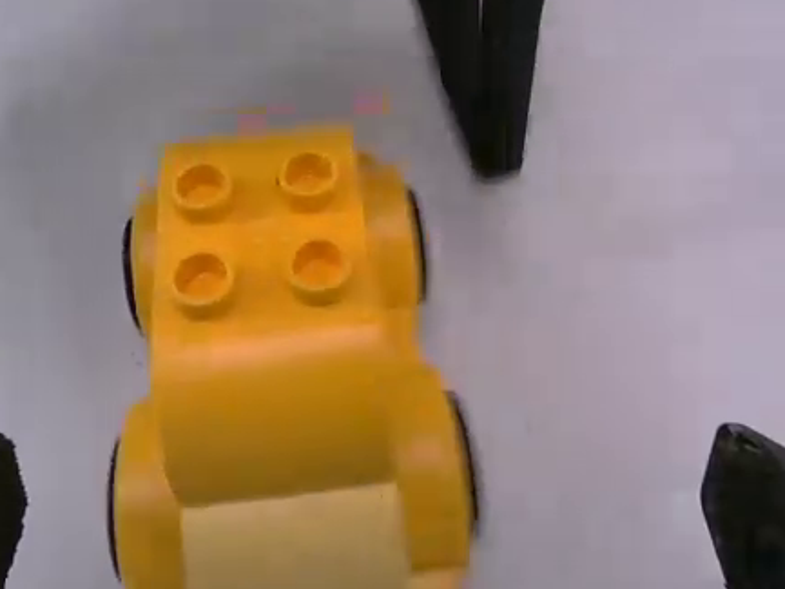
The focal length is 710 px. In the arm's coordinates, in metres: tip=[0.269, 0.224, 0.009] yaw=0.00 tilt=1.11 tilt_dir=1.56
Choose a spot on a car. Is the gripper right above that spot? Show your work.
Car: pixel (274, 401)
Where the gripper would land: (360, 491)
Gap right in the image: about -0.012 m
Gap up in the image: about 0.009 m
Image right, in the arm's axes = (cos(yaw), sin(yaw)) = (cos(0.00), sin(0.00)) = (1.000, 0.000)
Image up, in the arm's axes = (-sin(yaw), cos(yaw)) = (0.000, 1.000)
Move = gap right * image right + gap up * image up = -0.012 * (1.000, 0.000) + 0.009 * (0.000, 1.000) = (-0.012, 0.009) m
Goal = tip + move = (0.269, 0.224) + (-0.012, 0.009) = (0.257, 0.233) m
Distance to move = sqrt((-0.012)^2 + 0.009^2) = 0.015 m
Lined up (within 0.02 m)? 0.015 < 0.02, so yes
